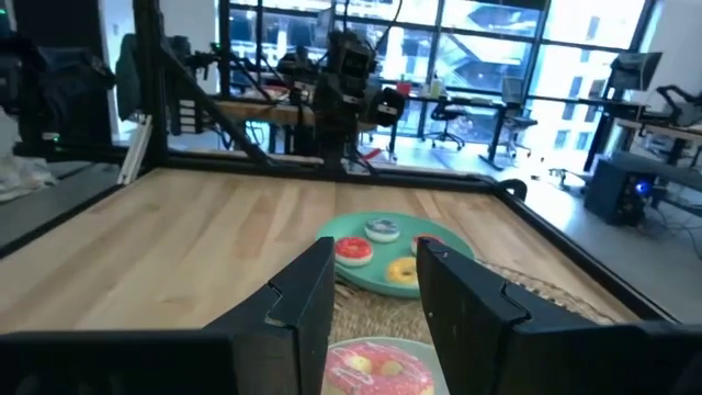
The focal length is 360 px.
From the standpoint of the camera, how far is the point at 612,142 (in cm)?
399.1

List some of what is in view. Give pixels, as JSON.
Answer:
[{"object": "pink donut", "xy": [378, 368]}]

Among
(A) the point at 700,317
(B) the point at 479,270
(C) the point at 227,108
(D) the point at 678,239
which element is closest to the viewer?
(B) the point at 479,270

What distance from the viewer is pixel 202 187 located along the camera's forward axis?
657 mm

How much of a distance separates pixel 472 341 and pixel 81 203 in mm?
616

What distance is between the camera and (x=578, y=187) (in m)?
3.797

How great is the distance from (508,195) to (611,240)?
2598 millimetres

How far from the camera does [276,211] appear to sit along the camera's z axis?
1.939 feet

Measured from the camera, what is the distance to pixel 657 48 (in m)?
3.750

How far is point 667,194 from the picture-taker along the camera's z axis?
10.180 ft

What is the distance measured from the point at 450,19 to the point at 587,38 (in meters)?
1.642

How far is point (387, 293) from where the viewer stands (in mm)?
382

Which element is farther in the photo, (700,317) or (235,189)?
(700,317)

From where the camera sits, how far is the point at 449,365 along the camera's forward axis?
8.9cm

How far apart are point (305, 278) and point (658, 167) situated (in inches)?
150.67

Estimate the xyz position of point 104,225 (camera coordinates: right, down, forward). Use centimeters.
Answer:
(-33.6, 4.1, 48.7)

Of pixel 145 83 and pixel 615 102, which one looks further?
pixel 615 102

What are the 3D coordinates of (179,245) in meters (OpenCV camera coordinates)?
(-0.218, 0.064, 0.458)
